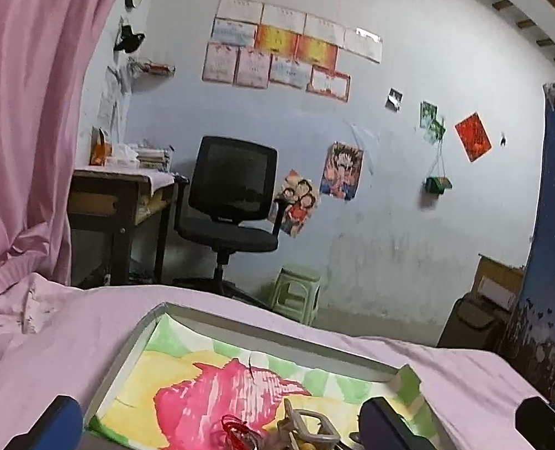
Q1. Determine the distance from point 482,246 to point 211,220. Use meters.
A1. About 2.21 m.

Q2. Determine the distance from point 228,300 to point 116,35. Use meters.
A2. About 1.54 m.

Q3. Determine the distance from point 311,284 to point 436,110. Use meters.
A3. About 1.66 m.

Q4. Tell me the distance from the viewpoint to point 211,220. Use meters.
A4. About 1.83 m.

